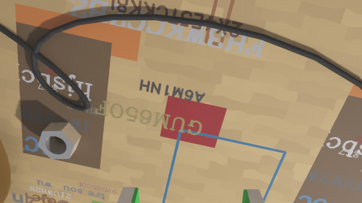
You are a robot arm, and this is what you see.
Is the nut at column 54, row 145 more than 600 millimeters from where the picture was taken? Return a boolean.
false
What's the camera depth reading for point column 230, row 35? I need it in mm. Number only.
228
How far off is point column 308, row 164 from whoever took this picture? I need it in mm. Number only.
274
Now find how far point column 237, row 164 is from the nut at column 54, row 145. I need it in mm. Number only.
186
